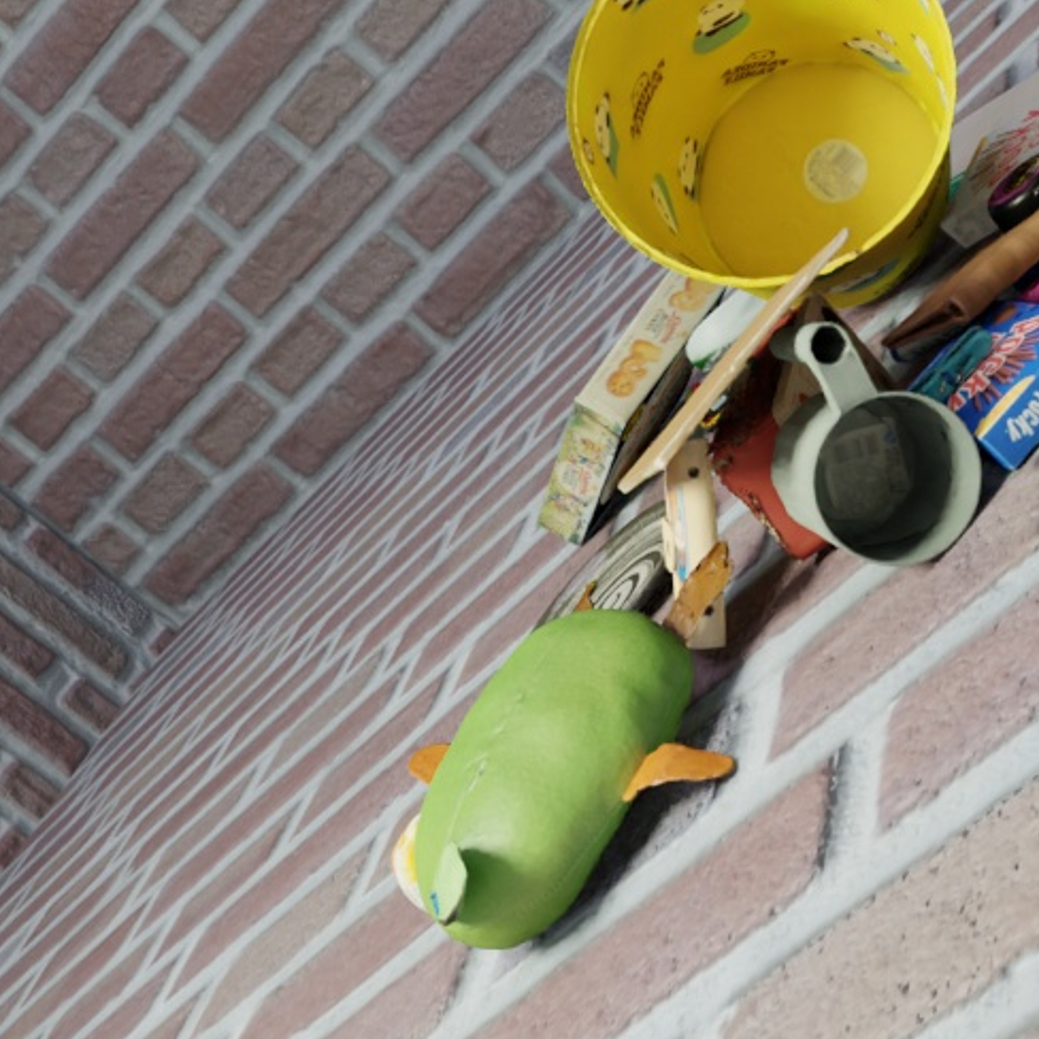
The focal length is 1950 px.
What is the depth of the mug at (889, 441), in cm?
96.4
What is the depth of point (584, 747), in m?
0.962
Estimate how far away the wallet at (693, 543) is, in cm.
110.1
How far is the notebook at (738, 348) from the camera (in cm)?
102.2
